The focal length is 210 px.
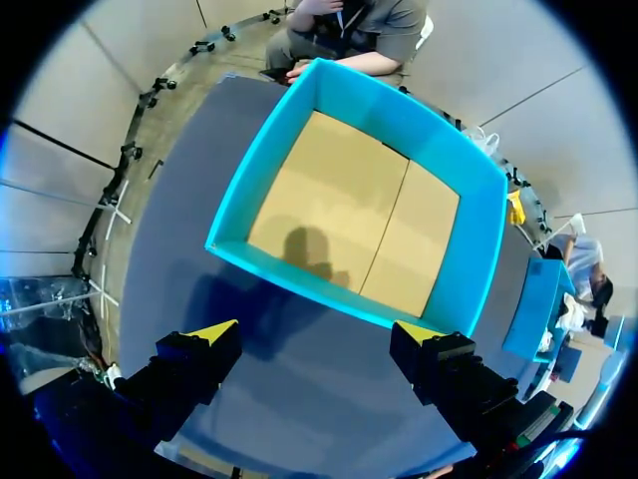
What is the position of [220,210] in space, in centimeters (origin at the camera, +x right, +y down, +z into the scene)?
(-9.9, -3.5, 20.0)

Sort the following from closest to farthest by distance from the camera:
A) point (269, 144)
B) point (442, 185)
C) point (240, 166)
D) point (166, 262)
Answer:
point (240, 166) < point (269, 144) < point (166, 262) < point (442, 185)

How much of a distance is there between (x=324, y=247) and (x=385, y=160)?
20.1 cm

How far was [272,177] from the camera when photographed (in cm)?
32.2

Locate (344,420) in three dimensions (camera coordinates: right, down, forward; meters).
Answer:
(0.062, 0.399, 0.352)

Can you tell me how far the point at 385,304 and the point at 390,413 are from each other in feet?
0.989

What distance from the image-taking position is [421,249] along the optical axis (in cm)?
36.6

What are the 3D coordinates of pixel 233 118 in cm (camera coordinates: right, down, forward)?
(-16.4, -24.7, 33.7)

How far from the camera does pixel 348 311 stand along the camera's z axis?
213mm

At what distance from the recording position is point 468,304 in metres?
0.260

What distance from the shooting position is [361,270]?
13.94 inches

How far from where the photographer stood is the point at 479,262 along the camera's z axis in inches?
10.54

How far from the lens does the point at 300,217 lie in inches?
13.55

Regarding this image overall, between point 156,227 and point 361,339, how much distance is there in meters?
0.448

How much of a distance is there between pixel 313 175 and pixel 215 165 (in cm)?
18.1

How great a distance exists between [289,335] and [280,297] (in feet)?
0.236

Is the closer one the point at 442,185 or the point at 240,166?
the point at 240,166

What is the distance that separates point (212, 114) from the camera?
1.091 ft

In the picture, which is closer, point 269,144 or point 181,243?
point 269,144

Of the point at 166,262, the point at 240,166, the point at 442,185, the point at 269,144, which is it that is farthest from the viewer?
the point at 442,185

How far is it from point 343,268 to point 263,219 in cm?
15.6

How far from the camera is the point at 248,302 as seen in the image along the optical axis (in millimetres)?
339

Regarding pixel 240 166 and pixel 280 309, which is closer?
pixel 240 166
